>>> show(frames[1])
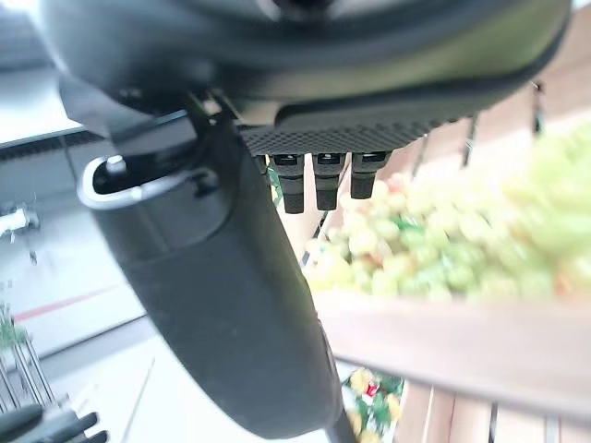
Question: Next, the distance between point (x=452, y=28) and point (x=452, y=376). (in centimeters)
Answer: 14.0

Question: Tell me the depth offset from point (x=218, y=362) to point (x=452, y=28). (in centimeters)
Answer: -4.2

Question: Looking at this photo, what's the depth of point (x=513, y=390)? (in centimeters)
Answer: 11.1

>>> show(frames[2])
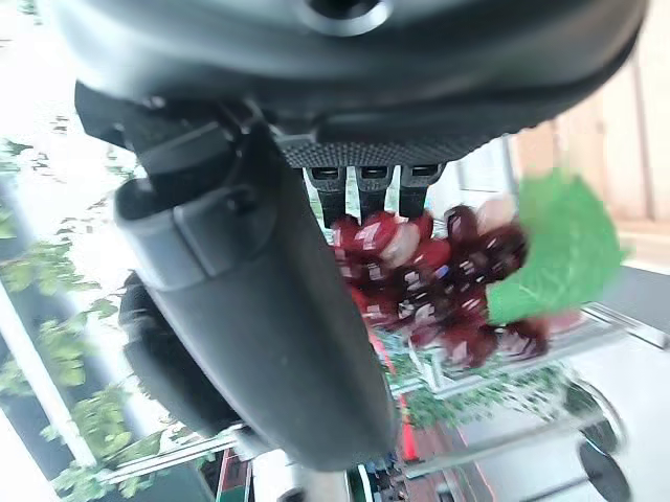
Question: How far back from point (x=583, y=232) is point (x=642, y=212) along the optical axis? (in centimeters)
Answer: 25.4

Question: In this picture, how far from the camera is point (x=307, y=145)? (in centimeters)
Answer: 6.4

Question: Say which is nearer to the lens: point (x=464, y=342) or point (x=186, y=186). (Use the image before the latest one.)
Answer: point (x=186, y=186)

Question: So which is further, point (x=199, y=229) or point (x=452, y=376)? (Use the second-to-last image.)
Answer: point (x=452, y=376)

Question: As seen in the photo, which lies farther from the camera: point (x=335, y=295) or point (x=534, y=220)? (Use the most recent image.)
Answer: point (x=534, y=220)

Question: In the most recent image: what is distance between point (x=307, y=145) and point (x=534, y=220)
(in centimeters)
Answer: 12.9

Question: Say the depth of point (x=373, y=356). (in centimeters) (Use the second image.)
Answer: 8.7

